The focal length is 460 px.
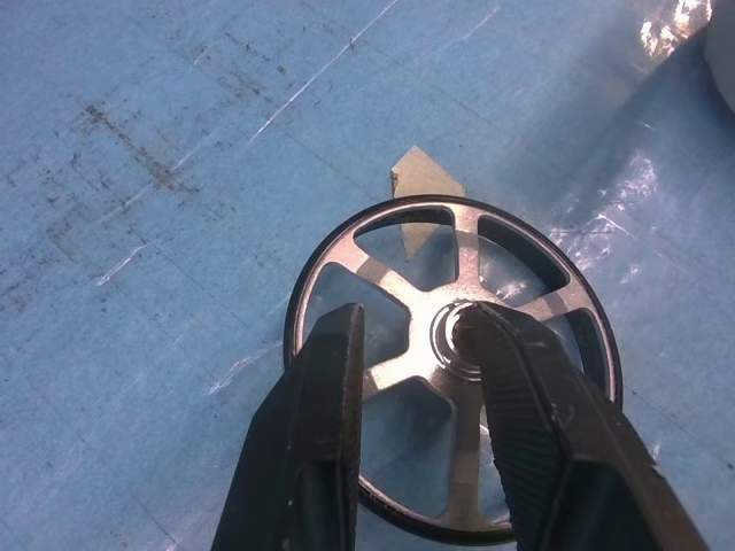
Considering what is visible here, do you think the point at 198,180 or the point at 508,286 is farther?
the point at 198,180

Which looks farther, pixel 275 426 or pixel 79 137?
pixel 79 137

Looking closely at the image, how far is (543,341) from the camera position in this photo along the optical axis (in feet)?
0.244

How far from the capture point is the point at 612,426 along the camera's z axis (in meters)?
0.061

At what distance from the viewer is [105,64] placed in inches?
6.76

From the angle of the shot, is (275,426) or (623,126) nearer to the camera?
(275,426)

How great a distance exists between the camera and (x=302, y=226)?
0.147 meters

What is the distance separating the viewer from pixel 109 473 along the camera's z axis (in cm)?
13.0

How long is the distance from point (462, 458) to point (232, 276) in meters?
0.087

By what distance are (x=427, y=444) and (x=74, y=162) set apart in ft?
0.505

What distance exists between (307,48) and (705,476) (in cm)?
18.6

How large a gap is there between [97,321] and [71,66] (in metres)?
0.105

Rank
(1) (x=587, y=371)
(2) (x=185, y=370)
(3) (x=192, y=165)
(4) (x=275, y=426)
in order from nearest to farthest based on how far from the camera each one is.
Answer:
(4) (x=275, y=426), (1) (x=587, y=371), (2) (x=185, y=370), (3) (x=192, y=165)

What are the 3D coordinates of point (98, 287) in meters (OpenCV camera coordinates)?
(-0.088, 0.003, 0.146)

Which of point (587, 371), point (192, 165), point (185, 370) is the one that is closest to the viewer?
point (587, 371)

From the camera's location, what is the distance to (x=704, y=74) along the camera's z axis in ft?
0.515

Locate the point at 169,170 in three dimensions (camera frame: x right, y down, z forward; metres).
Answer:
(-0.070, -0.038, 0.157)

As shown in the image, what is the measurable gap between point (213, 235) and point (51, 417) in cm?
7.3

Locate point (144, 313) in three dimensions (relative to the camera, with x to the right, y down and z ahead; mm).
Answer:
(-71, 11, 143)

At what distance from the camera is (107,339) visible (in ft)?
0.463

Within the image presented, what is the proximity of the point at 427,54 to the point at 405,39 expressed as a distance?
10 millimetres

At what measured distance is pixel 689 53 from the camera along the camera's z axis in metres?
0.159

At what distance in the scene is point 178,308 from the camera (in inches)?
5.60
